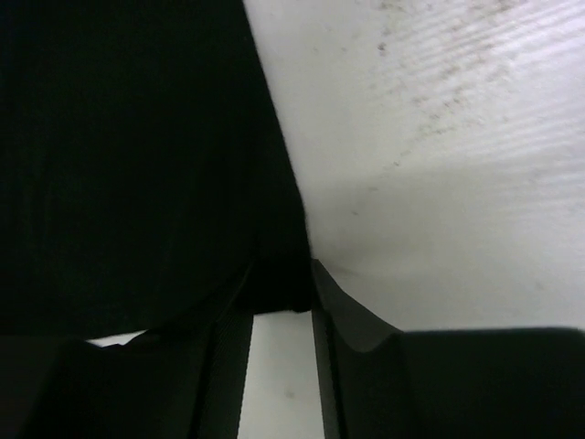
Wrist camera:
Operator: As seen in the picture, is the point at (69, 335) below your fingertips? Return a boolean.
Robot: True.
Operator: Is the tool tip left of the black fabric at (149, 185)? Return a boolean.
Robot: False
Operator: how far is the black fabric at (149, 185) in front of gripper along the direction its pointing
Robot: The forward distance from the fingertips along the approach axis to the black fabric at (149, 185) is 4.7 cm.
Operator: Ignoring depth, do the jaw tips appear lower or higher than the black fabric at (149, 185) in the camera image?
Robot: In the camera image, the jaw tips appear lower than the black fabric at (149, 185).
